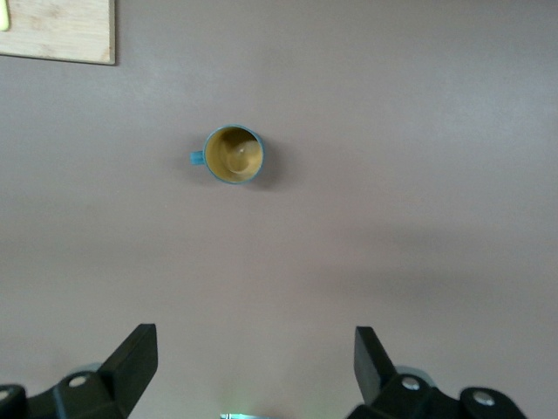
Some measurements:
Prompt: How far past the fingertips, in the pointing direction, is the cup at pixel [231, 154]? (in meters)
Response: 0.407

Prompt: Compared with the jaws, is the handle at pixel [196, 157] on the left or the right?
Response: left

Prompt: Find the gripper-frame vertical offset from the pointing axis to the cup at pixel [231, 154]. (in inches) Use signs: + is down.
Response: -4.1

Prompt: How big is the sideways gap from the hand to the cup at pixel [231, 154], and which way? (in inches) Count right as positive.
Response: -2.6

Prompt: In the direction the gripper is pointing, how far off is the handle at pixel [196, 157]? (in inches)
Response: 13.3

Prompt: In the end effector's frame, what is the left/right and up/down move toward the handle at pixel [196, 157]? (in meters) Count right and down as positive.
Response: (-0.108, -0.098)

